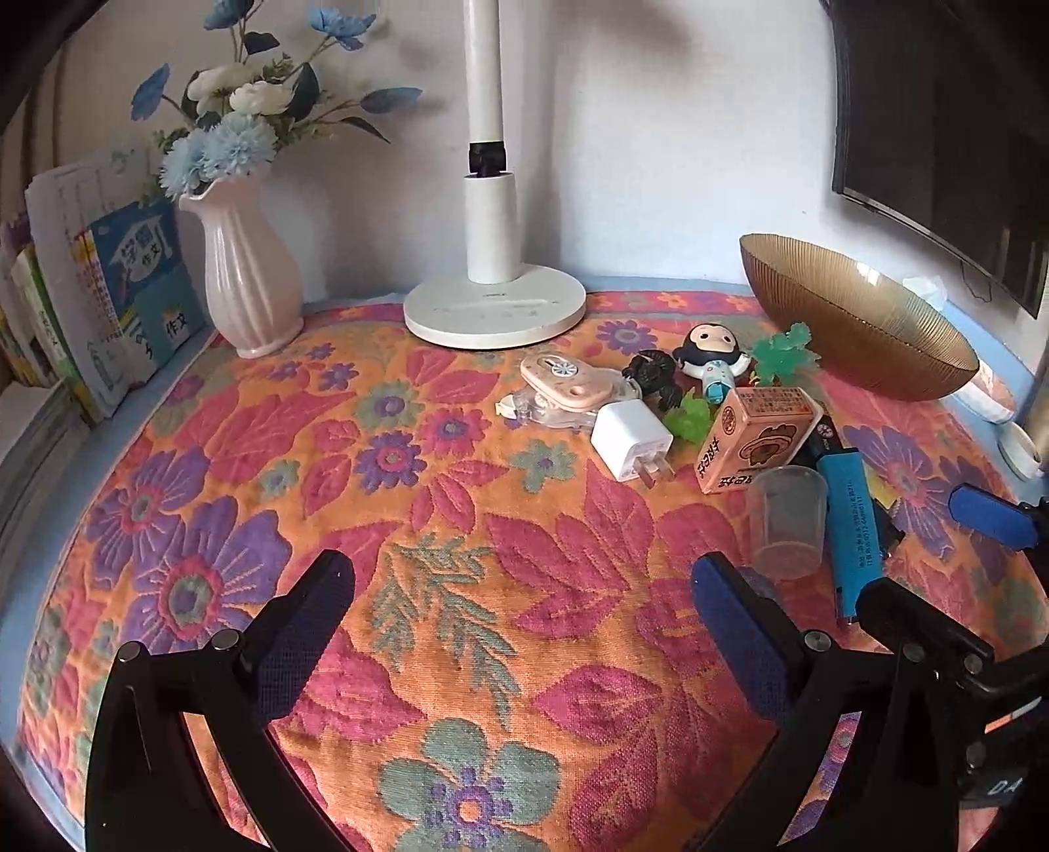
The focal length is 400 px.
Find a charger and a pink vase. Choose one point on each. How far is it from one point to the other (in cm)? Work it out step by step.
Charger: pixel (631, 442), depth: about 17.4 cm
Pink vase: pixel (253, 279), depth: about 26.4 cm
Offset across the image: about 30.3 cm
Depth offset = 26.4 - 17.4 = 9.0 cm
Distance = sqrt(offset across the image^2 + depth offset^2) = sqrt(30.3^2 + 9.0^2) = 31.6 cm
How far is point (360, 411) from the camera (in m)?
0.24
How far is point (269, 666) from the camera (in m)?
0.06
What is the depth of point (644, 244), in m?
0.41
